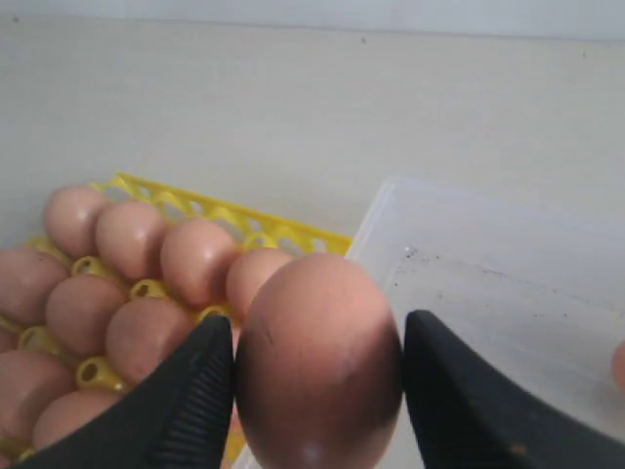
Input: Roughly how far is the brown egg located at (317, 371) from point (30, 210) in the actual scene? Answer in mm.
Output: 384
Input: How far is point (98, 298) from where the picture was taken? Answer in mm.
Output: 250
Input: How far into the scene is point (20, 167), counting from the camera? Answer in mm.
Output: 433
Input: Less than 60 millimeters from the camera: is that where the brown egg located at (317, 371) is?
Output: no
